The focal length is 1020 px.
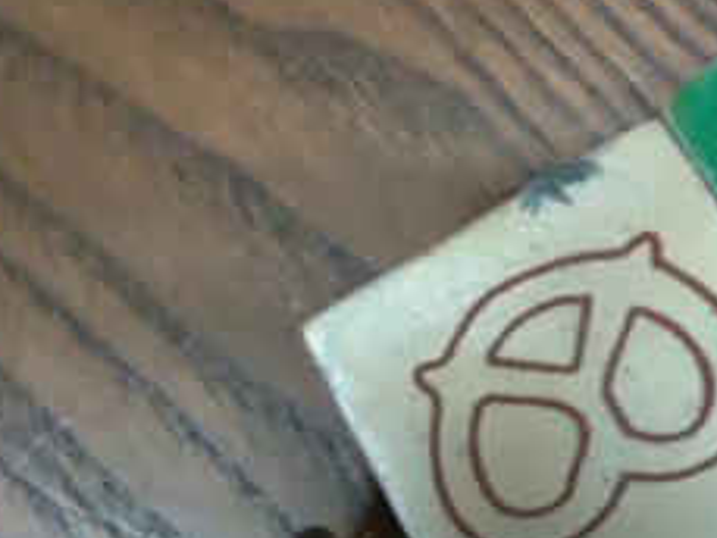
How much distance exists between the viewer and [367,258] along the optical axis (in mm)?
105

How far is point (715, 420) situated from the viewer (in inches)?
2.75

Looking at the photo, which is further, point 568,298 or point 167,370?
point 167,370

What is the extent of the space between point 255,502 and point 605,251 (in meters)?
0.050

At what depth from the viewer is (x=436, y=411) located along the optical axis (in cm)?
7.4

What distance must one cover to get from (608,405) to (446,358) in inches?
0.46

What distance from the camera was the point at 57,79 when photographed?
11.5 cm

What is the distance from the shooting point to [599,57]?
0.103 m

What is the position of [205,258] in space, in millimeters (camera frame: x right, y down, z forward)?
(-16, -1, 109)

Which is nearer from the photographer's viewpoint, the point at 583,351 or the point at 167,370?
the point at 583,351

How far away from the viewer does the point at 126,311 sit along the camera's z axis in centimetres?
11.0

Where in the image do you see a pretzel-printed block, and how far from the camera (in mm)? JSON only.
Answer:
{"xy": [590, 408], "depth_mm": 72}

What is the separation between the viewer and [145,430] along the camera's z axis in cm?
10.8

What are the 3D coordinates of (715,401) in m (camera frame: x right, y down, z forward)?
(0.024, 0.009, 0.070)

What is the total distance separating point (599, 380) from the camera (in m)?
0.071

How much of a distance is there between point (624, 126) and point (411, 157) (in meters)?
0.022

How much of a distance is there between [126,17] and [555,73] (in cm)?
4.8
